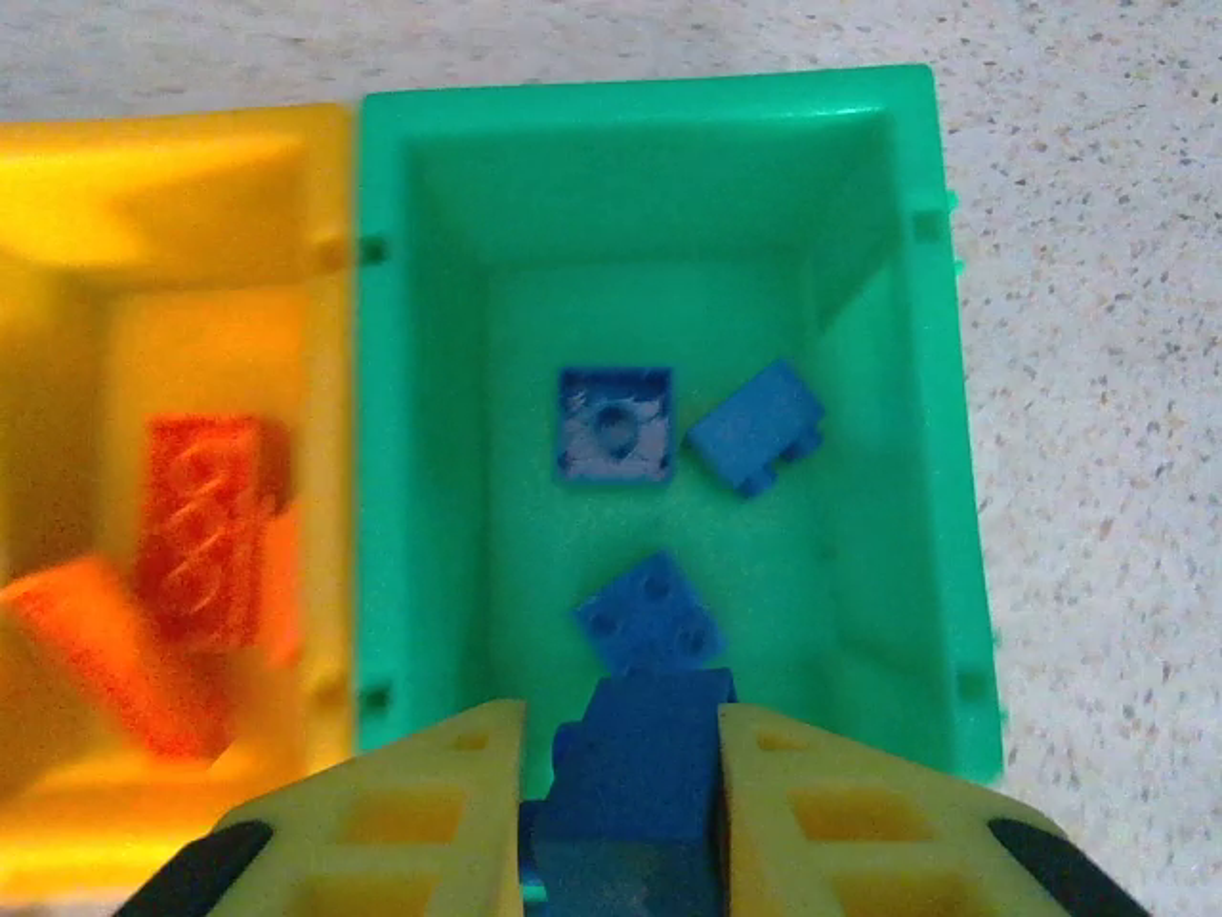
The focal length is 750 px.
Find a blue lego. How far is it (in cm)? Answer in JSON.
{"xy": [766, 421], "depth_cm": 19.0}
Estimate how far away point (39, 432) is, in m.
0.204
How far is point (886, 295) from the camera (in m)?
0.159
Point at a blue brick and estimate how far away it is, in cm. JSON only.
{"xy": [646, 621], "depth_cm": 19.5}
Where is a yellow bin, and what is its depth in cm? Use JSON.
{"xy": [176, 262], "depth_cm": 20.8}
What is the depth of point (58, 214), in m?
0.178
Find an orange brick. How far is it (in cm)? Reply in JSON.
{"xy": [73, 606], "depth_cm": 18.8}
